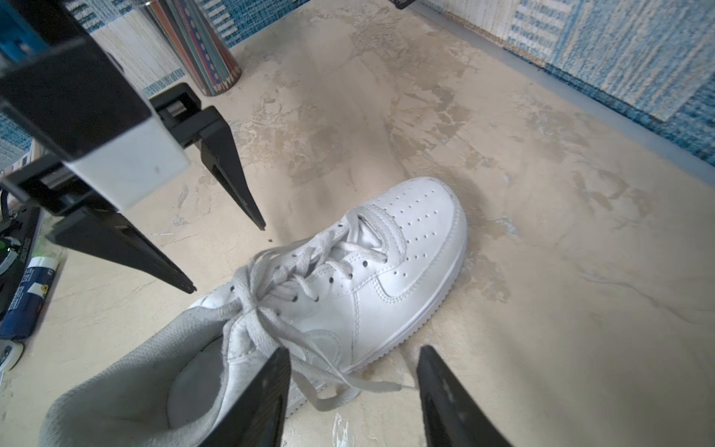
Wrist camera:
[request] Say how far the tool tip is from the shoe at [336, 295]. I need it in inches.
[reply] 2.7 in
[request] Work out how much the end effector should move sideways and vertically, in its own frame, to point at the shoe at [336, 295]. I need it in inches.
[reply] left 0.4 in, down 1.1 in
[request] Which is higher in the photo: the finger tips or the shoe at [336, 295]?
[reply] the shoe at [336, 295]
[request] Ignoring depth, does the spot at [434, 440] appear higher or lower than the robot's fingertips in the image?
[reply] lower
